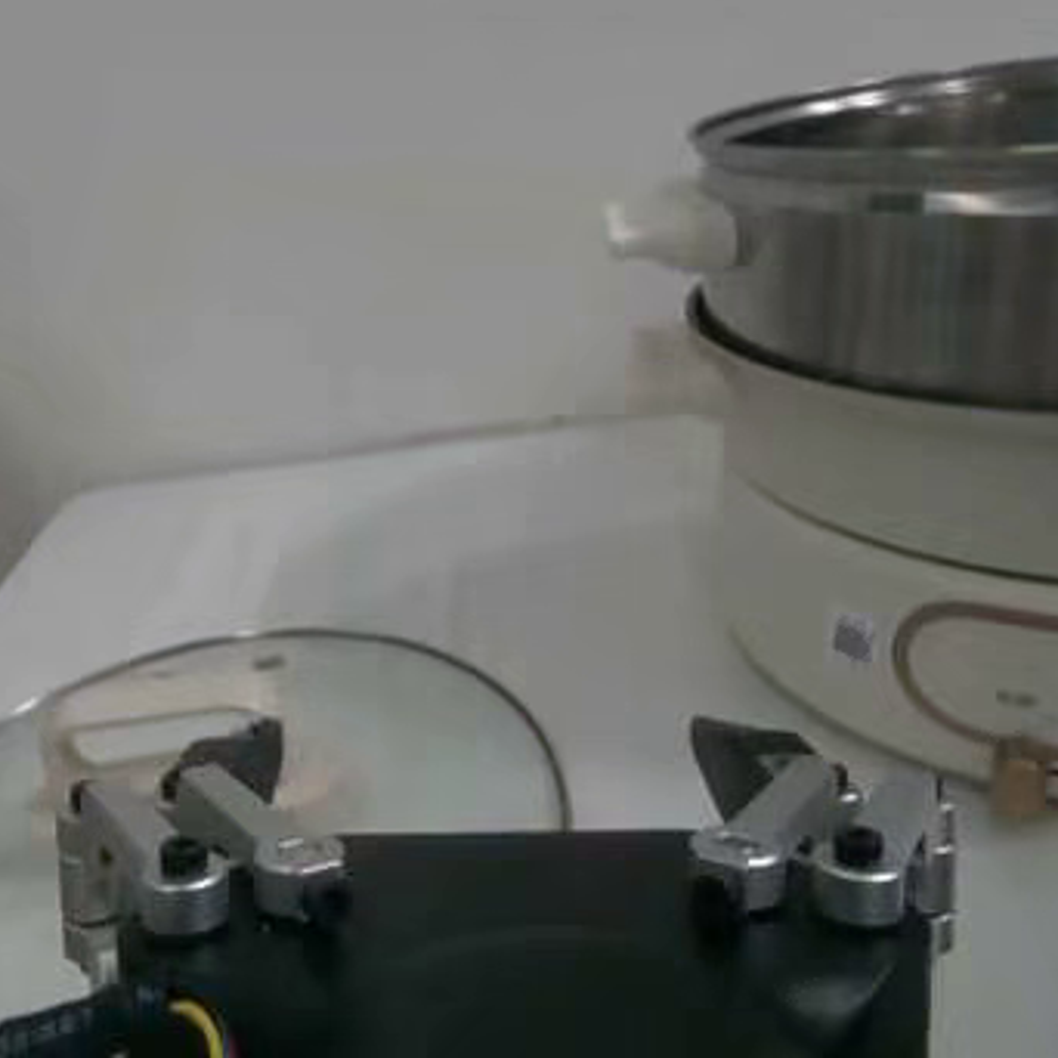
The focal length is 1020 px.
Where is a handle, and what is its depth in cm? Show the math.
Position in the image: (669, 227)
Opposite edges: (607, 225), (734, 225)
Size in pixels = 734 - 607 = 127 px
Physical size ≈ 4.7 cm
Depth = focal length × physical size / size in pixels = 1020 × 4.7 / 127 = 37.7 cm
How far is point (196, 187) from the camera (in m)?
0.672
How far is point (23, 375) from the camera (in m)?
0.724
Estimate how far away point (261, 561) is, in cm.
60.2
